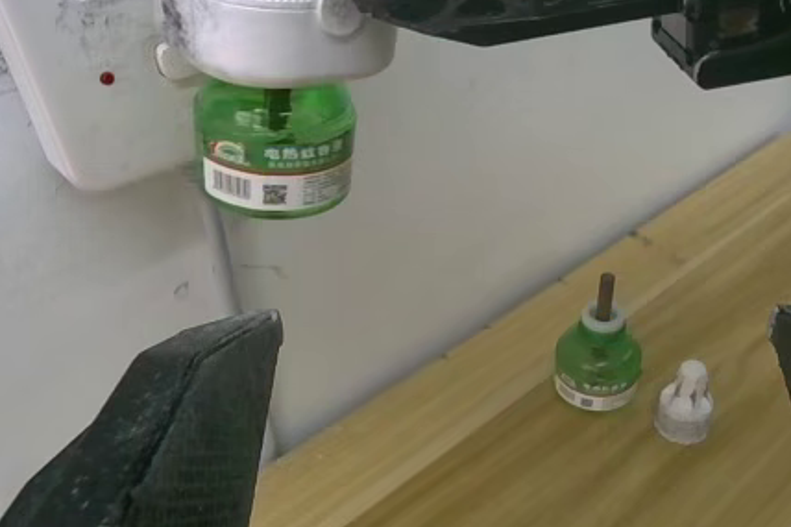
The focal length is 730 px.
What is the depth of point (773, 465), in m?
0.355
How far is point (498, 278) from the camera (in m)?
0.444
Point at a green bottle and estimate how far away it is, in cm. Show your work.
Location: (274, 145)
Endpoints: (198, 147), (352, 152)
Apparent size = sqrt((352 - 198)^2 + (152 - 147)^2) = 154 px
Real size: about 4.0 cm
Distance = focal length * real size / apparent size = 730 * 4.0 / 154 = 19.0 cm
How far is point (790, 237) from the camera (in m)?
0.491
